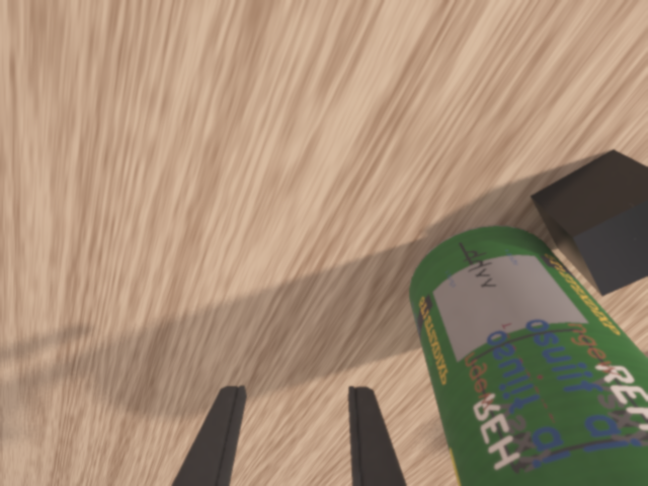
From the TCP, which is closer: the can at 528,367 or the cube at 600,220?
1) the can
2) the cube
1) the can
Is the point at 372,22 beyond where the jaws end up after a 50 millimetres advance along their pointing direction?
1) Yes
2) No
1) Yes
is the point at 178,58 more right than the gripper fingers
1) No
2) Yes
1) No
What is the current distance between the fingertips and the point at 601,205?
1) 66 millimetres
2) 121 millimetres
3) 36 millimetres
2) 121 millimetres
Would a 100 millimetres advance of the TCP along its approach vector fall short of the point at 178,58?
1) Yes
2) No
2) No
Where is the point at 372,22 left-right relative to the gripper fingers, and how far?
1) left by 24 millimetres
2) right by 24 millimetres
2) right by 24 millimetres
